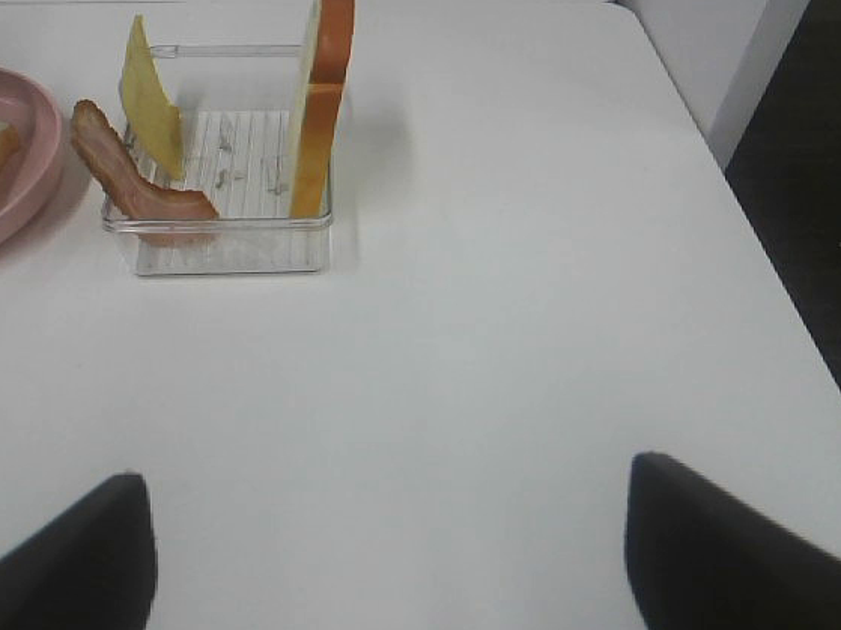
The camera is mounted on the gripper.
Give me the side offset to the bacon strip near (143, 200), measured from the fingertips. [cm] 13.2 cm to the left
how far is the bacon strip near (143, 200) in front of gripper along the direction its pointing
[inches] 13.6 in
